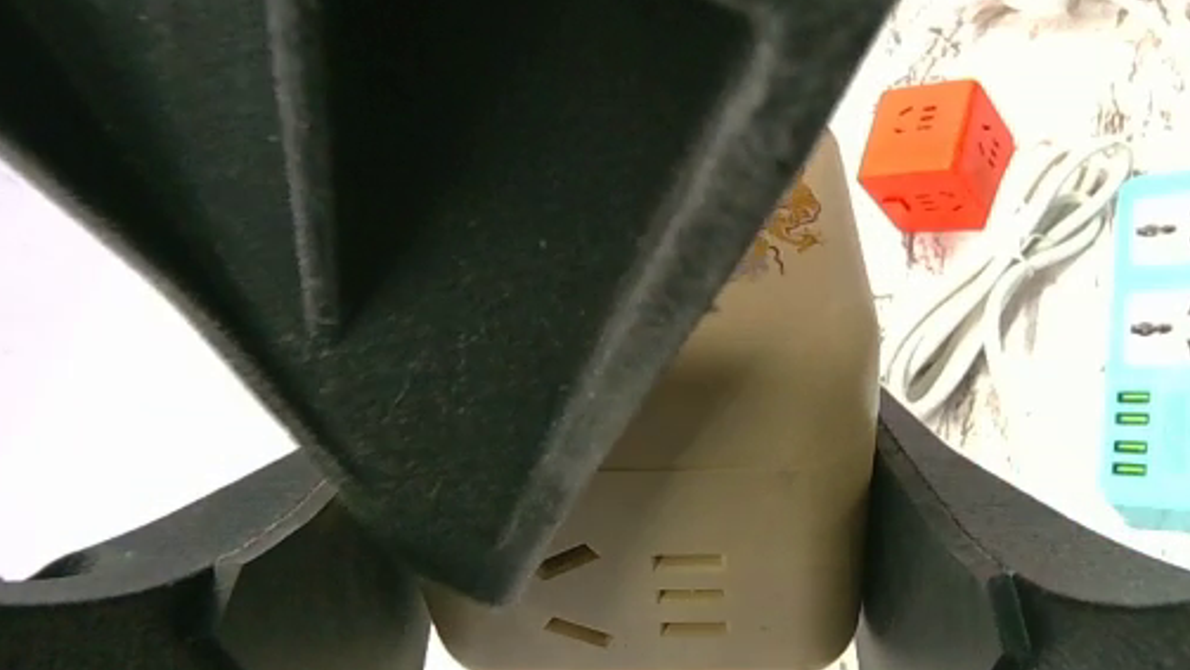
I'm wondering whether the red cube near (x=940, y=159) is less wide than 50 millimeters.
no
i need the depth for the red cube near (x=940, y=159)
About 47.5 centimeters.
